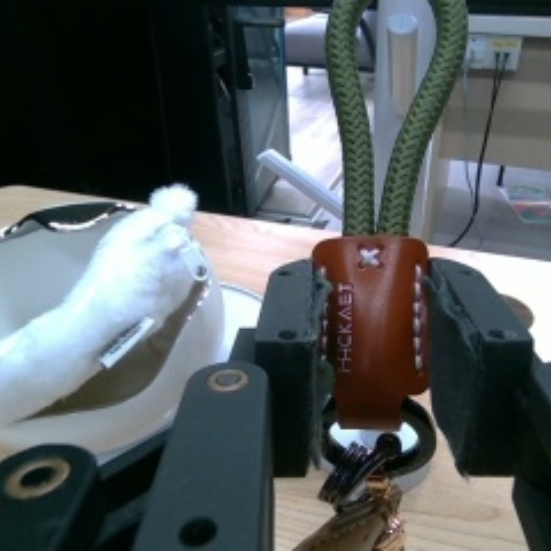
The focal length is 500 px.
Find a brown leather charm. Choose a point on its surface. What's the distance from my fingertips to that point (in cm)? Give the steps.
Where the fingertips would meet: at (371, 304), depth ≈ 11.2 cm
Brown leather charm: at (370, 267), depth ≈ 8.8 cm
Forward = object depth - fingertip depth = 8.8 - 11.2 = -2.4 cm
Right of the fingertips ≈ -0.2 cm
Down from the fingertips ≈ -0.8 cm
Straight-line distance = √(forward² + right² + down²) = √((-2.4)² + (-0.2)² + (-0.8)²) = 2.5 cm
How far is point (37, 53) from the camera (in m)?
1.155
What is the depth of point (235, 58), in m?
1.404
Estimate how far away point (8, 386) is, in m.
0.177
